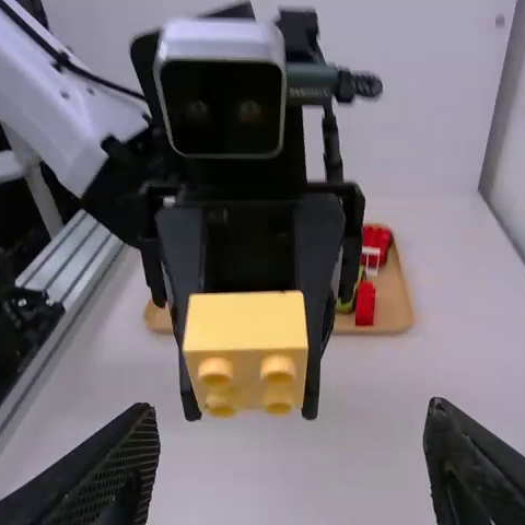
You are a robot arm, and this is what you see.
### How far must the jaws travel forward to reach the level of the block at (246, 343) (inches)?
0.7 inches.

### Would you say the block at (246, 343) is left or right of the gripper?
Left.

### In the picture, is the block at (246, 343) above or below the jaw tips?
Above.

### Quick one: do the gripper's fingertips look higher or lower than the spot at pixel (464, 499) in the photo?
Higher.

